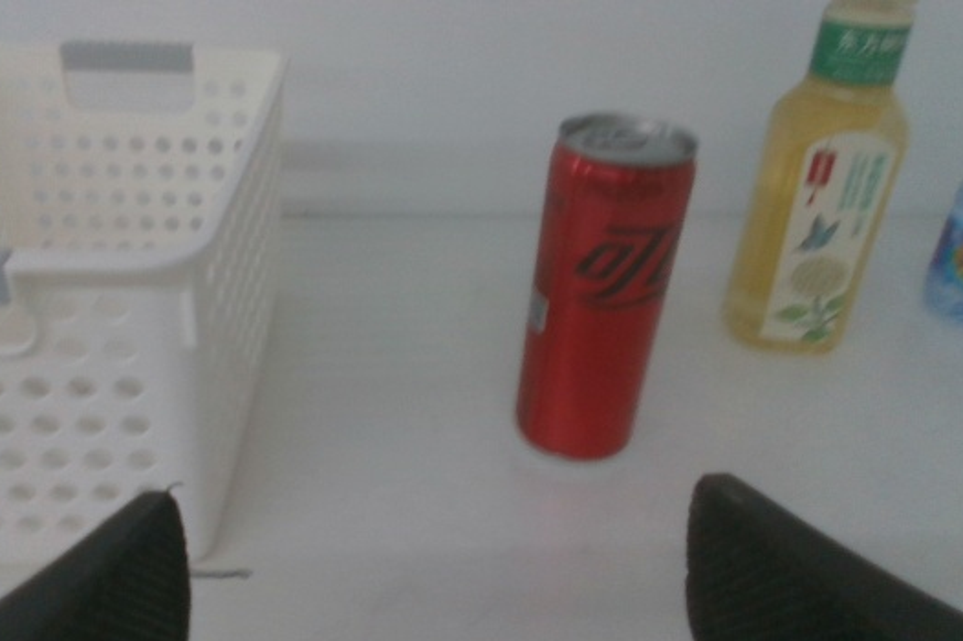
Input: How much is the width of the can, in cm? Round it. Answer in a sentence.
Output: The real width of the can is roughly 5 centimetres.
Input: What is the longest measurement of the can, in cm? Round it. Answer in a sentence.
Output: In the real world, the longest dimension of the can is about 15 centimetres.
